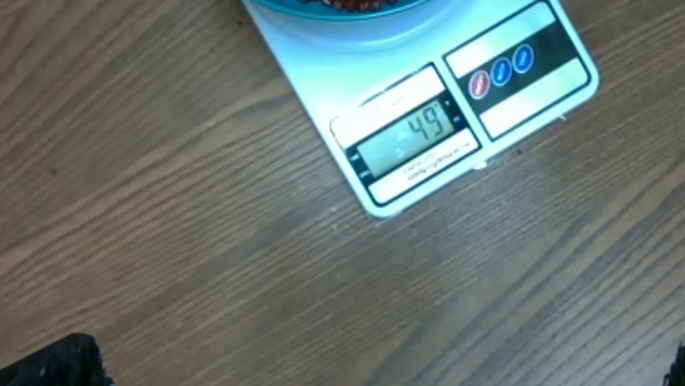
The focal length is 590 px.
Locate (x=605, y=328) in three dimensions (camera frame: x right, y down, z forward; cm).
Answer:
(15.2, 7.8, 33.2)

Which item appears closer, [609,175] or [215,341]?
[609,175]

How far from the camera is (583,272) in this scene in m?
0.333

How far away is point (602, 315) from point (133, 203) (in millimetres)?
280

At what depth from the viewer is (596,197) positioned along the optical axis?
0.333 meters

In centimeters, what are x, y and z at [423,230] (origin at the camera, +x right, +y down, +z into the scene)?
(4.8, 2.1, 34.3)

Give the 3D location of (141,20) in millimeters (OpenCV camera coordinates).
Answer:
(-121, -104, 363)

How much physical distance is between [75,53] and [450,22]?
225 mm

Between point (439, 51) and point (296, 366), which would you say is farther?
point (296, 366)

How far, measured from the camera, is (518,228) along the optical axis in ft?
1.107

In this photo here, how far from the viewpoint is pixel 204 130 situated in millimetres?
358

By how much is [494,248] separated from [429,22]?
134mm

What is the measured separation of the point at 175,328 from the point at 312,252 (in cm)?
9.0

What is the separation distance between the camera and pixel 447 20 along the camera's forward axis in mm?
322

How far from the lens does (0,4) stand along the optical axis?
37.3 centimetres

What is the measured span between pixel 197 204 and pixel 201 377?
0.099 meters

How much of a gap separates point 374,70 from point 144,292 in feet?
0.607

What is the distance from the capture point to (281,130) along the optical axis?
353 mm

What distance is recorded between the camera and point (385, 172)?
1.083 feet

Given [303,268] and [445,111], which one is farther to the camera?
[303,268]

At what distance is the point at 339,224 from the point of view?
1.142ft
